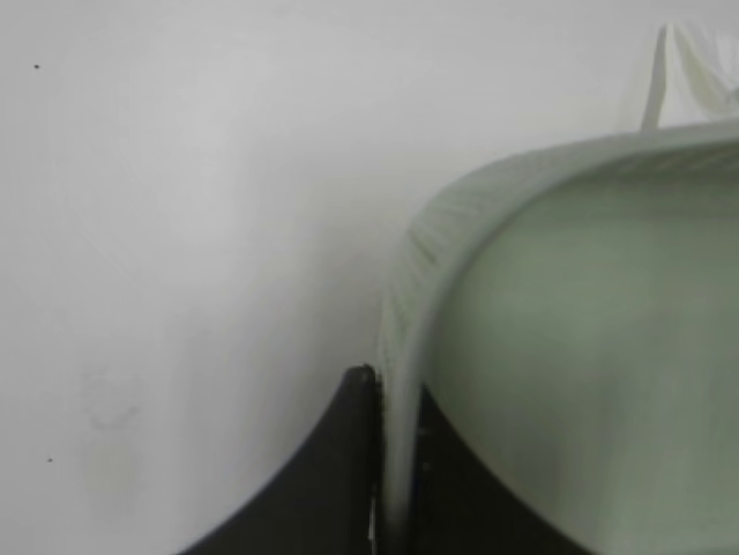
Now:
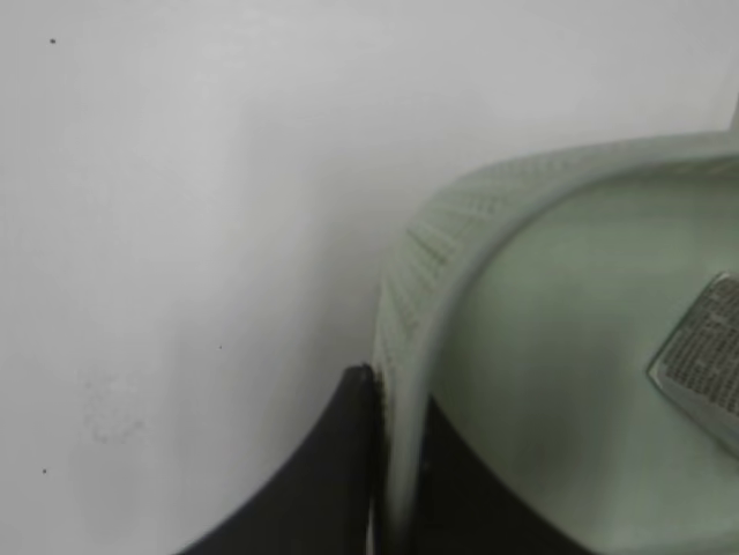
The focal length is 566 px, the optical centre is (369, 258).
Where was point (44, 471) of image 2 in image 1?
[46, 459]
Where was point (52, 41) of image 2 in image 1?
[36, 66]
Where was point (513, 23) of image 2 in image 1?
[448, 23]
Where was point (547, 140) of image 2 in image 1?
[490, 124]
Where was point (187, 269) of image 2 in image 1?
[171, 264]
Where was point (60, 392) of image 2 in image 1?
[61, 385]
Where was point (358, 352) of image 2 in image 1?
[334, 330]
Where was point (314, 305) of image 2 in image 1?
[290, 289]
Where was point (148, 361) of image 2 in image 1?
[141, 351]
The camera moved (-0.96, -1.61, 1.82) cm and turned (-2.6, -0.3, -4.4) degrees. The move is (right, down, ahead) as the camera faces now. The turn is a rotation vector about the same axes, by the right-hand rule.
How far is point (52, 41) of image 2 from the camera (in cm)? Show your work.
Match in image 1: (36, 66)
Lens distortion: small
Without the rotation = (36, 66) rotated by (2.6, 0.3, 4.4) degrees = (51, 12)
Parallax in y = 12 - 41 = -29 px
Pixels from centre = 12 - 258 = -246 px
Depth = (focal length * move down - pixels from centre * move ahead) / parallax = (566 * (-1.61) - (-246) * 1.82) / (-29) = (-911.26 - (-447.72)) / (-29) = -463.54 / (-29) = 16.0 cm
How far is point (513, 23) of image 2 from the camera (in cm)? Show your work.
Match in image 1: (448, 23)
Lens distortion: small
Without the rotation = (448, 23) rotated by (2.6, 0.3, 4.4) degrees = (472, -1)
Parallax in x = 472 - 513 = -41 px
Pixels from centre = 472 - 369 = 103 px
Depth = (focal length * move right - pixels from centre * move ahead) / parallax = (566 * (-0.96) - 103 * 1.82) / (-41) = (-543.36 - 187.46) / (-41) = -730.82 / (-41) = 17.8 cm
